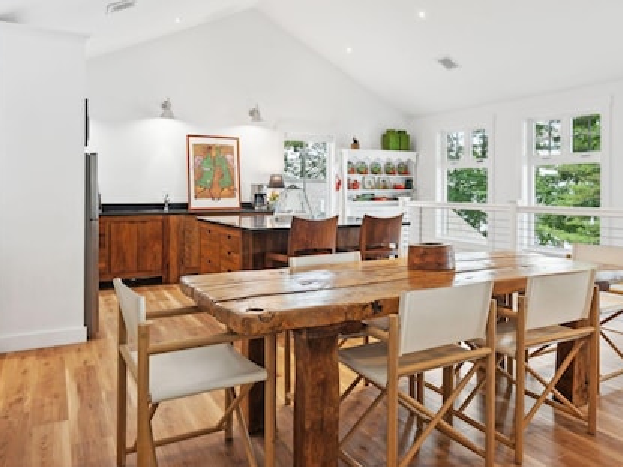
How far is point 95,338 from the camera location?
4.35 metres

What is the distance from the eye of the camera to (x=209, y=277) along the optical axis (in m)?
2.51

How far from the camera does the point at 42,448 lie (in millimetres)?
2605

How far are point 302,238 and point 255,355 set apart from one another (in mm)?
1700

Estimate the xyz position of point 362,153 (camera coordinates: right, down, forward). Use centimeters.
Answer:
(74, -115, 810)

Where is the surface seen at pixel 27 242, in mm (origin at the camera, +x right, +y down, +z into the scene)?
(-1872, 50, 4042)

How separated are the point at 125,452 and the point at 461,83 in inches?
232

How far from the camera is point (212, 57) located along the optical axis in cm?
734

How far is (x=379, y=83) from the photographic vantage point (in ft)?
26.3

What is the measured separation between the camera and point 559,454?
230 cm

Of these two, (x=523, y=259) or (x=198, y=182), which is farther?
(x=198, y=182)

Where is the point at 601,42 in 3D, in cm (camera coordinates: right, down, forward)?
(274, -180, 500)

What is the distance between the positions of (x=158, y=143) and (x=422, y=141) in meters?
3.79

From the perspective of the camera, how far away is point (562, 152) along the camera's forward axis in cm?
620

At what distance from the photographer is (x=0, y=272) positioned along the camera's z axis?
3987mm

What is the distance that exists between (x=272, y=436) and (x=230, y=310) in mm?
526

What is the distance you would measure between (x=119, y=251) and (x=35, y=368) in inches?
110

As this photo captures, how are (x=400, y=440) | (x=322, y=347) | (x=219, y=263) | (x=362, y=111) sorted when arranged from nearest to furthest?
(x=322, y=347)
(x=400, y=440)
(x=219, y=263)
(x=362, y=111)

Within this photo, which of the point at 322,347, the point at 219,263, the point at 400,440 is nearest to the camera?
the point at 322,347

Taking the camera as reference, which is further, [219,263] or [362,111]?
[362,111]

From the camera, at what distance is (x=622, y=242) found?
5357mm

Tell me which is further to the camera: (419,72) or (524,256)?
(419,72)

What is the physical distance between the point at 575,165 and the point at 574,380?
159 inches
